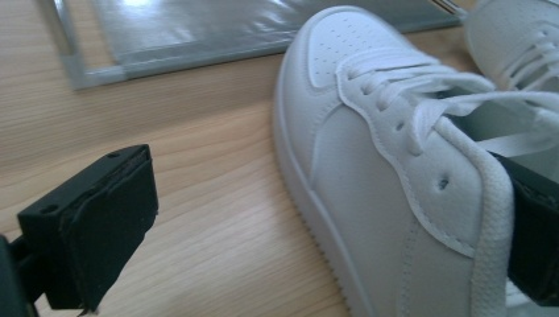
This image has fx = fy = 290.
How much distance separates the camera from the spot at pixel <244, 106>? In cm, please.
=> 22.1 centimeters
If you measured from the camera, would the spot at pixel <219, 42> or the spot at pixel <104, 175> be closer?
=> The spot at pixel <104, 175>
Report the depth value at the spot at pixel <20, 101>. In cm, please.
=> 18.4 centimeters
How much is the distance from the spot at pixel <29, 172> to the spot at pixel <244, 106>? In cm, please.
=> 13.7 centimeters
